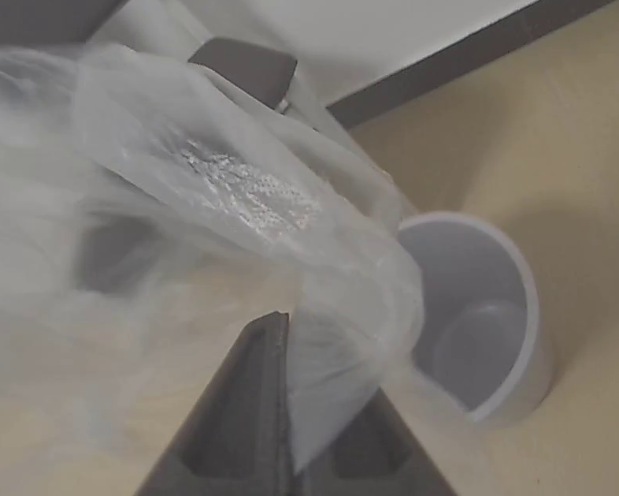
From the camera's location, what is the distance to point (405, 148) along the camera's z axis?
2.783 feet

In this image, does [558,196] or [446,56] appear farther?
[446,56]

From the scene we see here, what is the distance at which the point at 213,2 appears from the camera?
71.6cm

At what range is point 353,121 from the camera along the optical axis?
0.967 meters

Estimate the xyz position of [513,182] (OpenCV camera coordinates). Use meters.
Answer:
(0.348, -0.094, 0.655)

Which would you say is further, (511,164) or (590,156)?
(511,164)

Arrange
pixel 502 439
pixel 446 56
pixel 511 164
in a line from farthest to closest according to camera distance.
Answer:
pixel 446 56, pixel 511 164, pixel 502 439

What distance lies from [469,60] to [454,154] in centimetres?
22.7

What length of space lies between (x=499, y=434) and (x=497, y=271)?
0.740 ft

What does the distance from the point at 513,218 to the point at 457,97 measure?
32.7 cm

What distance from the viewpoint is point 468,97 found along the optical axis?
31.12 inches

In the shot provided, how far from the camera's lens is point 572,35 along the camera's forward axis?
25.95 inches

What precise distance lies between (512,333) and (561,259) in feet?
0.412

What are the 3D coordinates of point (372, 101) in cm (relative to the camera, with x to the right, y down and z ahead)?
(15.1, -33.6, 91.0)

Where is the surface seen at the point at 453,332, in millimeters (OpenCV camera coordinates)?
(210, 131, 610)

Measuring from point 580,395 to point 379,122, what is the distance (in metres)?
0.694

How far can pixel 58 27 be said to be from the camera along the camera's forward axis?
0.547 m

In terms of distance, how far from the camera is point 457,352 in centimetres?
60.5

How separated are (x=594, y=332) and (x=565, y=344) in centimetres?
4.1

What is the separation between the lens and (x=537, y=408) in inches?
19.86

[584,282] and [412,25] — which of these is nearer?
[584,282]

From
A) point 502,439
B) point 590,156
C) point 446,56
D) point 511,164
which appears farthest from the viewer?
point 446,56

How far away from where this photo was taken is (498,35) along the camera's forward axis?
719mm
